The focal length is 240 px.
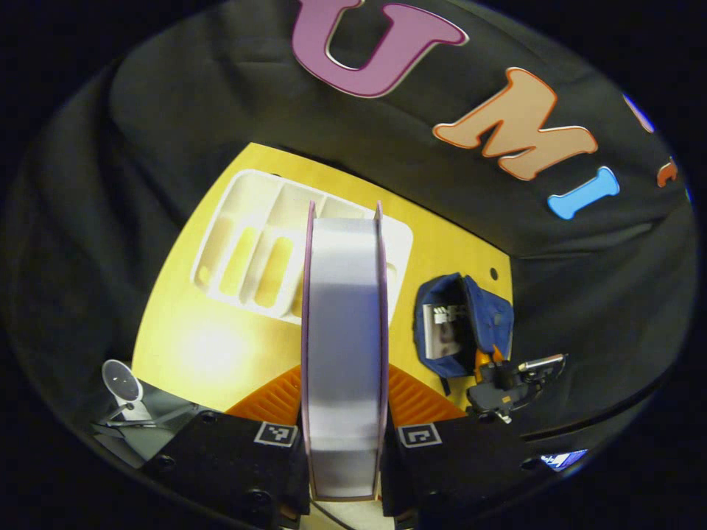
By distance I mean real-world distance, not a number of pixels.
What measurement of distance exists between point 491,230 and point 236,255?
81.0cm

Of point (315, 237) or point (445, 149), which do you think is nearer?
point (315, 237)

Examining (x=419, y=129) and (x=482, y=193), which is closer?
(x=419, y=129)

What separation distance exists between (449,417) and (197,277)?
401 mm

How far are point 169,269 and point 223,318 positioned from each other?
0.582 ft

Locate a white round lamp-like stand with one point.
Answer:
(123, 383)

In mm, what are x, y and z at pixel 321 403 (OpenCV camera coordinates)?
(-14, 71, 89)

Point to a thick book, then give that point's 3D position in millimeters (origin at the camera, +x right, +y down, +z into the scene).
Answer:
(343,346), at (-4, 43, 103)

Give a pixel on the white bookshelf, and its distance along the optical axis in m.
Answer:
(259, 246), 0.499 m

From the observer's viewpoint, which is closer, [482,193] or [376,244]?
[376,244]

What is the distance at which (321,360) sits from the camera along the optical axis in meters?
0.099

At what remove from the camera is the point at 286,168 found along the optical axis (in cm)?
60.2

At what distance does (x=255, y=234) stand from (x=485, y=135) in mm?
548

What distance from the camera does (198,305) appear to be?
1.354 ft

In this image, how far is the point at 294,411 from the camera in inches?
3.24

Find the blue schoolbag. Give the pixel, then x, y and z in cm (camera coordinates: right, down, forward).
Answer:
(458, 324), at (28.9, 18.3, 58.4)

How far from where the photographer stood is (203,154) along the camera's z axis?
0.483 meters

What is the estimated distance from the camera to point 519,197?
1.690 ft

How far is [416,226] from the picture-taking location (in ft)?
2.348

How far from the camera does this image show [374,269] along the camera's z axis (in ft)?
0.390

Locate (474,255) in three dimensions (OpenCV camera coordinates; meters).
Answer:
(0.447, -0.043, 0.789)
